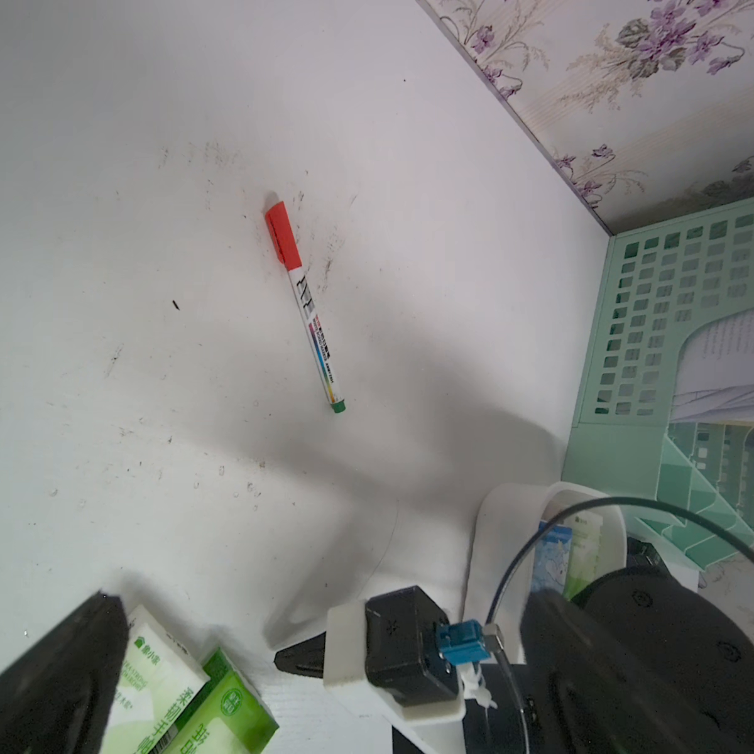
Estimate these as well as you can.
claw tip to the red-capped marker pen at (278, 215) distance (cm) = 24.2
